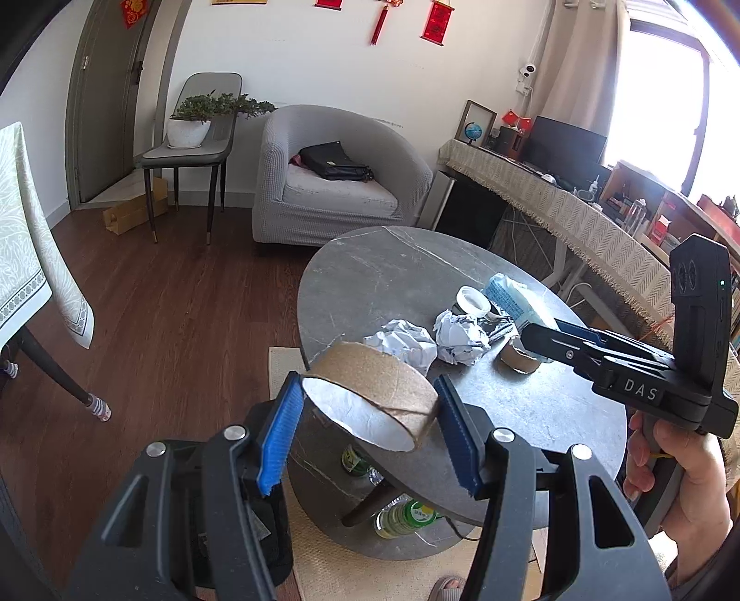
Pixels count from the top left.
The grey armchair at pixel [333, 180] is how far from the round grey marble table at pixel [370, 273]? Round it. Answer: Roughly 96 cm.
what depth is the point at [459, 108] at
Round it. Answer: Roughly 141 cm.
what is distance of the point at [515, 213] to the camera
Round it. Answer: Roughly 161 cm.
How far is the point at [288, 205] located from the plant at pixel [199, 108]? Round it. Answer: Roughly 61 cm.
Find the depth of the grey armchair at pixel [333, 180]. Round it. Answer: Roughly 113 cm.
